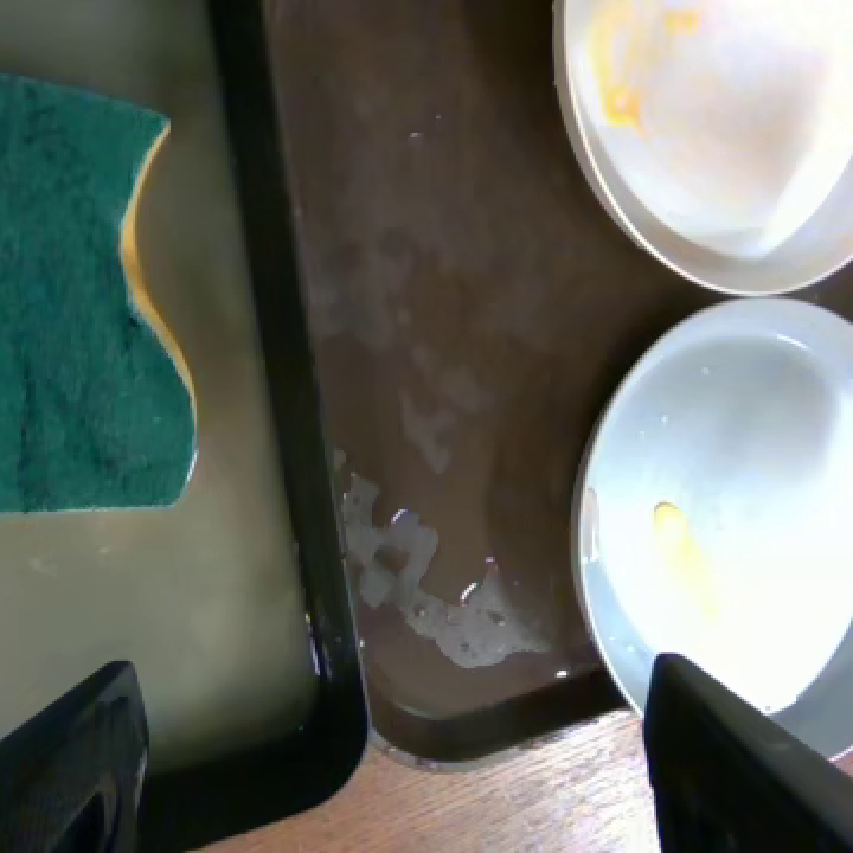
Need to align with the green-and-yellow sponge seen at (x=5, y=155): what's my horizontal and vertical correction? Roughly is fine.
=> Left: 101 millimeters / up: 49 millimeters.
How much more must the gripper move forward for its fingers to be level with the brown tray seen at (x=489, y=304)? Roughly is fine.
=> 202 millimeters.
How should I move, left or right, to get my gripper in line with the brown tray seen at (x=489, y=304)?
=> Right.
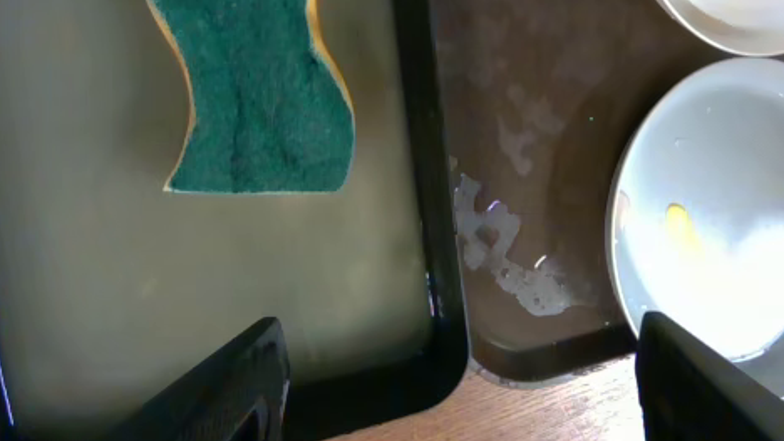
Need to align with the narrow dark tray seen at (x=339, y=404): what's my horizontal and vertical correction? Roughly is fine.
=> Left: 55 millimeters / down: 135 millimeters.
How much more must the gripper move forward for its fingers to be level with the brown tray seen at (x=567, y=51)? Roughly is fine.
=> 202 millimeters.
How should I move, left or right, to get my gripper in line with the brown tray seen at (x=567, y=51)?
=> Right.
